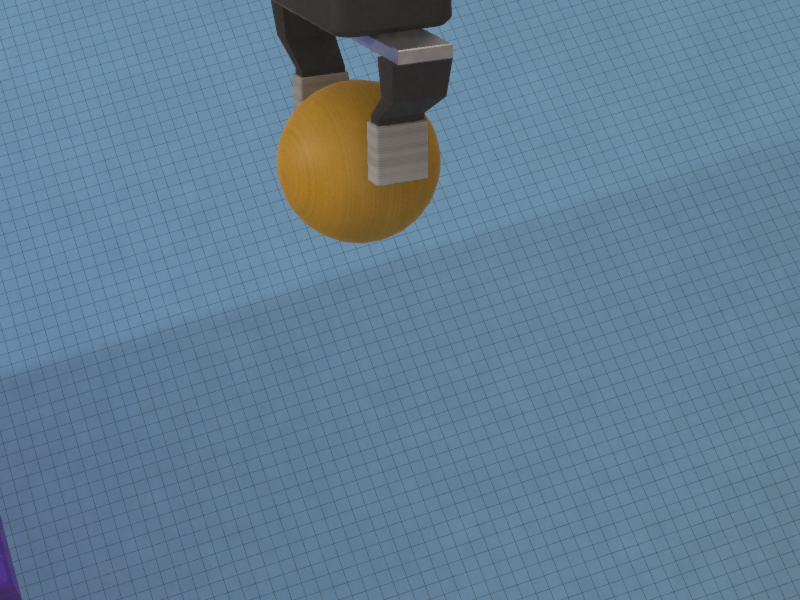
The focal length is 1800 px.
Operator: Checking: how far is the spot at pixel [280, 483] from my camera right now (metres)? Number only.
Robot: 1.63
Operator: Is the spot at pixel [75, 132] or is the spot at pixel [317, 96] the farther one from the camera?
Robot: spot at pixel [75, 132]
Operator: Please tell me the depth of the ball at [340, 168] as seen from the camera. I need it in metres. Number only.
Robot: 0.73
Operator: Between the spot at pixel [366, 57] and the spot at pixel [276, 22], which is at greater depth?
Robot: spot at pixel [366, 57]
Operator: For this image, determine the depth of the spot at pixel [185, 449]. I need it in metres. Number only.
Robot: 1.64
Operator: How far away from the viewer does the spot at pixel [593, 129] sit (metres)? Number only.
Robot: 1.81
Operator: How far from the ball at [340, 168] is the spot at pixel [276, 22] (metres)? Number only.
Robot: 0.10
